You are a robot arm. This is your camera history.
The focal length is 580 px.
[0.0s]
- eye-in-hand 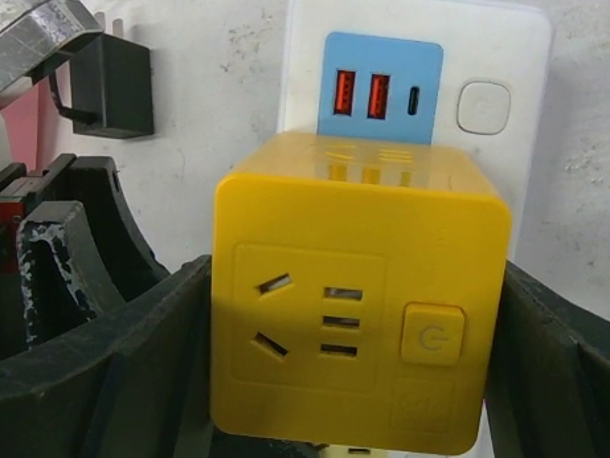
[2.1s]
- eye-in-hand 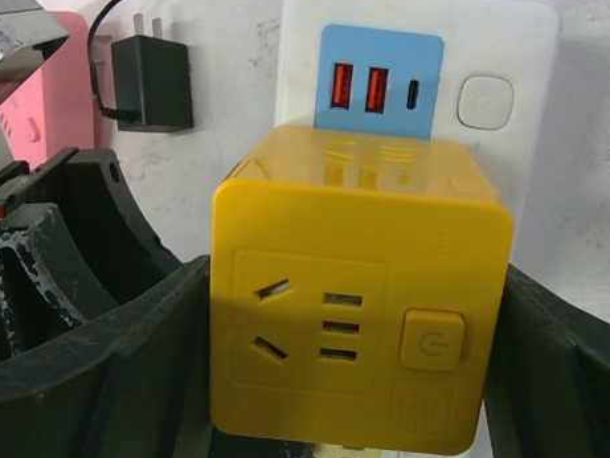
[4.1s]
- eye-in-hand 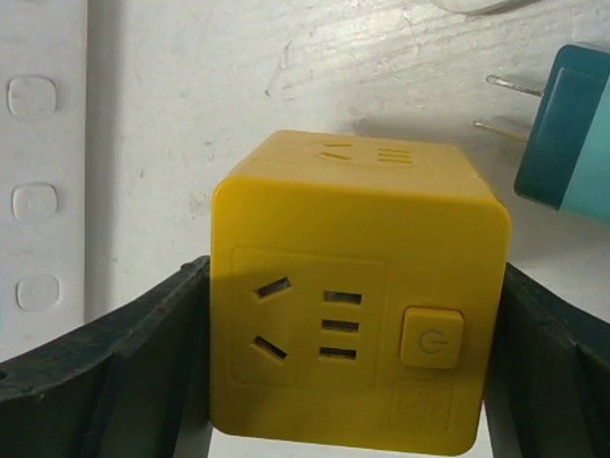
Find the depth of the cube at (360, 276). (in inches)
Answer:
Depth: 4.4 inches.
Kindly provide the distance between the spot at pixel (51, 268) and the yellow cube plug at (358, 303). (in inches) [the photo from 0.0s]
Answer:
Just about 3.0 inches.
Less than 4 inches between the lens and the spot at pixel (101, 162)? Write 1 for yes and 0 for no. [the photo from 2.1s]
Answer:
0
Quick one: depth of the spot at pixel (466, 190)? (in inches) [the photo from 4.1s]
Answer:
It's roughly 4.4 inches from the lens.
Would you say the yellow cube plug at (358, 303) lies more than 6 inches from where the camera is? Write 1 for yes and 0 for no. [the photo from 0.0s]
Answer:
0
